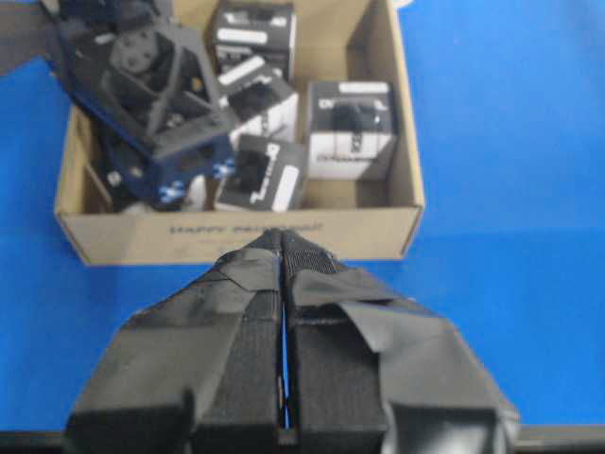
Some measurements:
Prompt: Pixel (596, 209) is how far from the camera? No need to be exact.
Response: About 16 in.

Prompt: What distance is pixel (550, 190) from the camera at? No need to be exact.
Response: About 17 in.

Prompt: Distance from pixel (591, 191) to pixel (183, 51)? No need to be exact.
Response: About 12 in.

